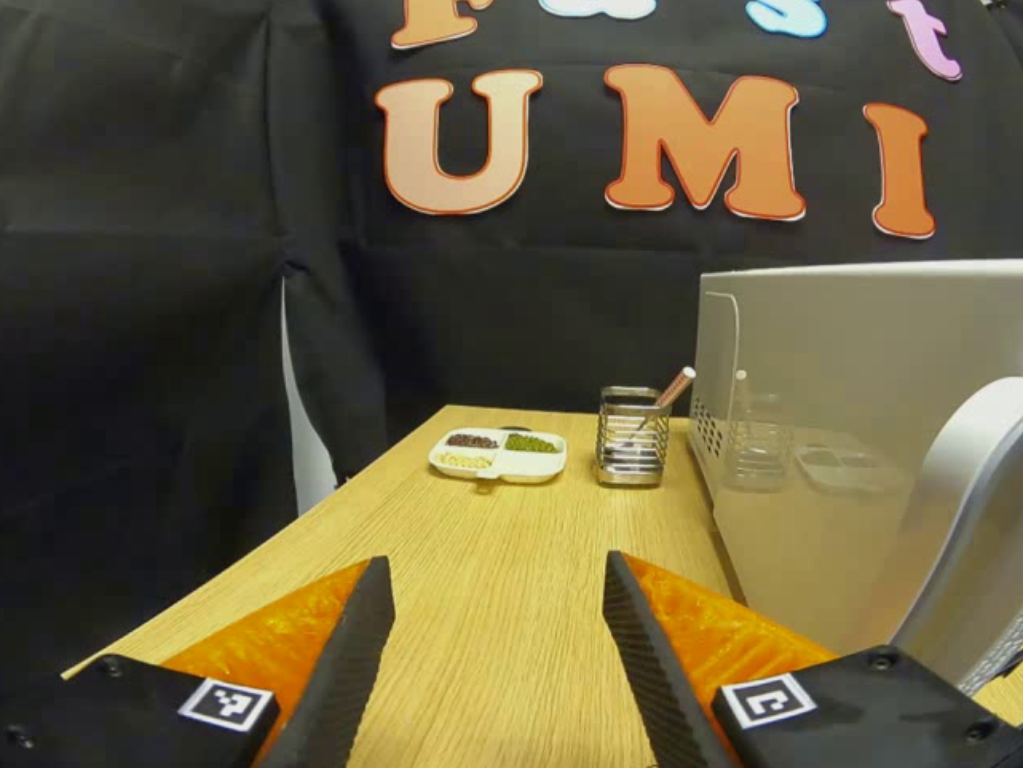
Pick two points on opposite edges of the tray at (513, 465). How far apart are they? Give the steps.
Physical size ≈ 16.6 cm
Edges: (430, 449), (565, 460)
Size in pixels = sqrt((565 - 430)^2 + (460 - 449)^2) = 135 px
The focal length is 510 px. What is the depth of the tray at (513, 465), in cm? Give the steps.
Depth = focal length * physical size / size in pixels = 510 * 16.6 / 135 = 62.7 cm
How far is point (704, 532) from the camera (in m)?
0.421
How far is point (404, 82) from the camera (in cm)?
86.2
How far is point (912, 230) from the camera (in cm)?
69.3
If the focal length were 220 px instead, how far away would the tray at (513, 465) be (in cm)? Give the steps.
Depth = focal length * physical size / size in pixels = 220 * 16.6 / 135 = 27.1 cm
